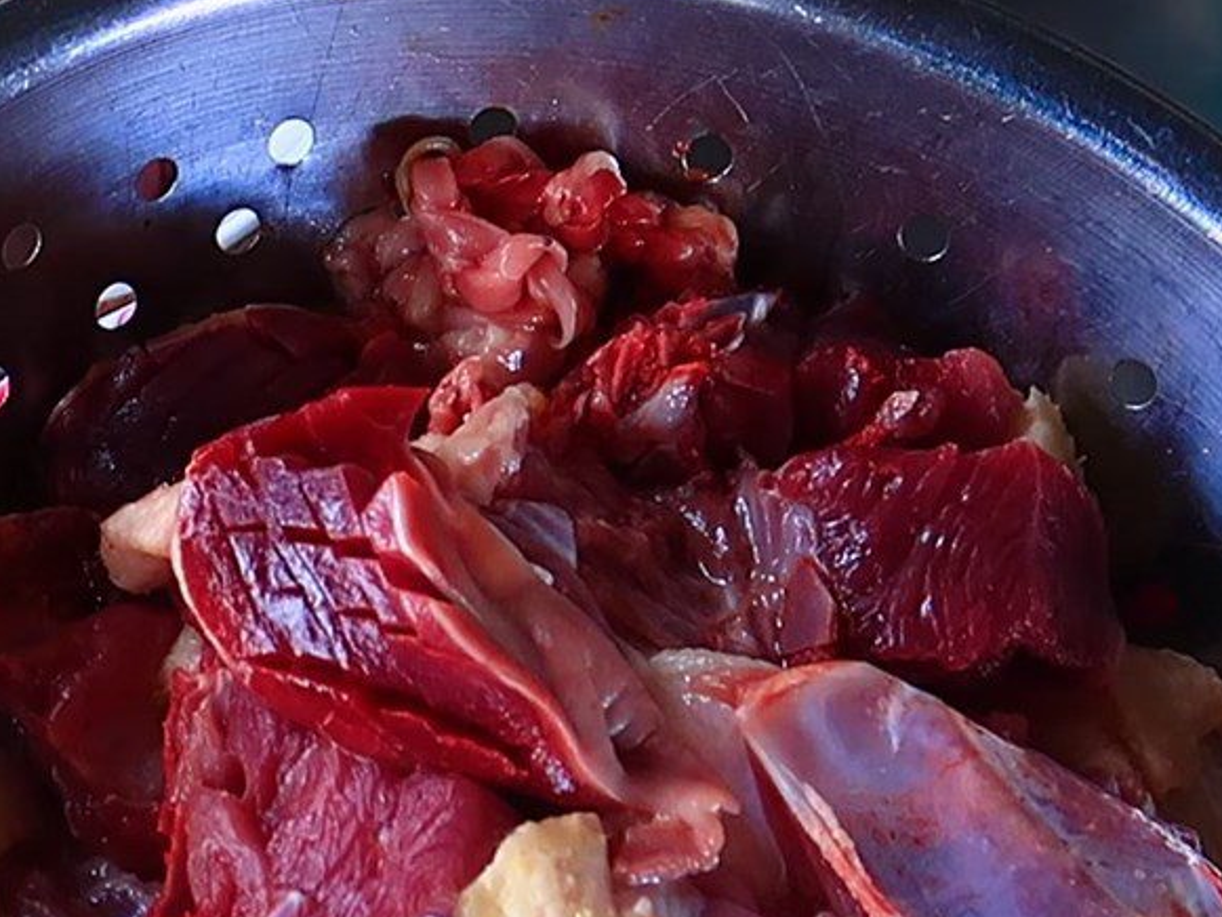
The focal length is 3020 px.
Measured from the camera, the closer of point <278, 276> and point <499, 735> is point <499, 735>.
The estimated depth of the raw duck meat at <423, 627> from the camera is 31.8 centimeters.
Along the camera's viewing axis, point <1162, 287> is 35.2 centimeters out.
